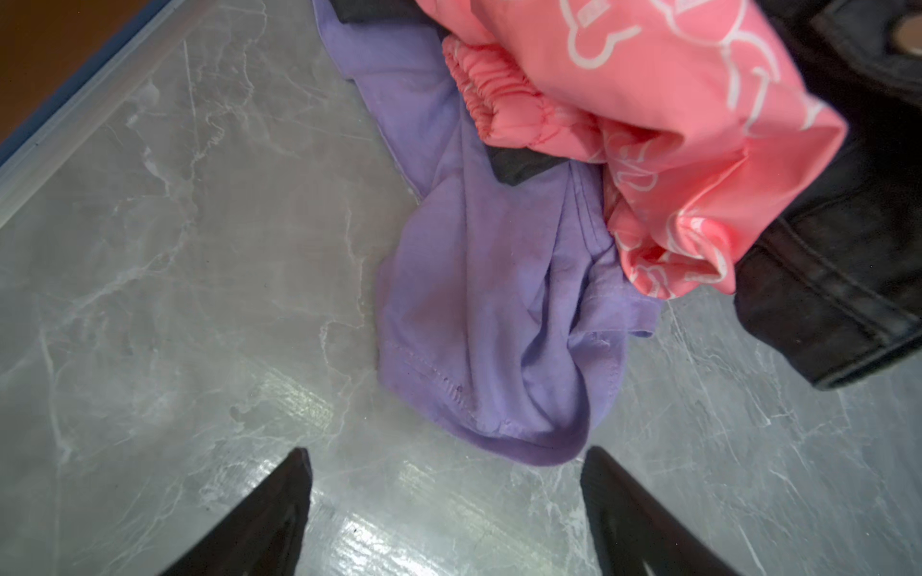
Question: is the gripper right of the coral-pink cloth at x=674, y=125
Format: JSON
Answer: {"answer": false}

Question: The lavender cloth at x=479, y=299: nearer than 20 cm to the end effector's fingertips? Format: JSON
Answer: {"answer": true}

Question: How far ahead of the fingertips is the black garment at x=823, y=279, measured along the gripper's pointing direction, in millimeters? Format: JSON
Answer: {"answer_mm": 49}

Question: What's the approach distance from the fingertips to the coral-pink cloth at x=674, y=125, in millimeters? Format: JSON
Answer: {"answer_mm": 37}

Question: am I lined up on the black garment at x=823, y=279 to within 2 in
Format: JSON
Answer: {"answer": false}

